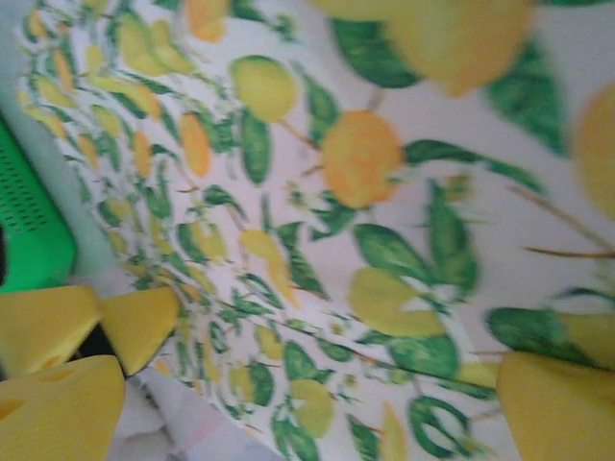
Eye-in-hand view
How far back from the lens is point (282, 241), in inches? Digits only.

5.5

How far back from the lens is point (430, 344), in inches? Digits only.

4.3

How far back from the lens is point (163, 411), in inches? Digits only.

19.3

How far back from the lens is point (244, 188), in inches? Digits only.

5.6

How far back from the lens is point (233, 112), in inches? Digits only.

5.1

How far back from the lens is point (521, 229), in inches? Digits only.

3.1

